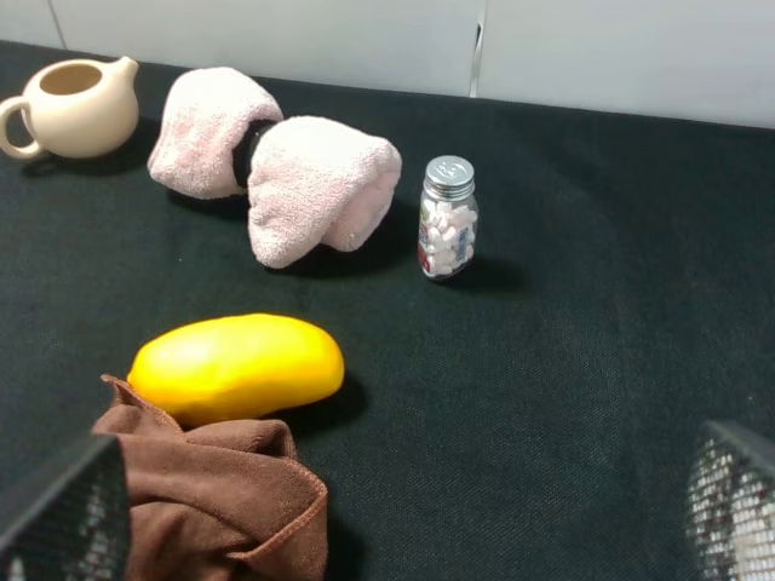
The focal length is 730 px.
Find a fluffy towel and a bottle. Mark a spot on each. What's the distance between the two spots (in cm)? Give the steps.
Fluffy towel: pixel (211, 108), depth ≈ 53.2 cm
Bottle: pixel (448, 202), depth ≈ 47.5 cm
Gap in the image plane ≈ 18.4 cm
Depth gap = 53.2 - 47.5 = 5.7 cm
Total distance = sqrt(gap in the image plane^2 + depth gap^2) = sqrt(18.4^2 + 5.7^2) = 19.3 cm
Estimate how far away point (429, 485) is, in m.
0.412
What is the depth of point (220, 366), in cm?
40.5
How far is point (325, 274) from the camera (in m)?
0.524
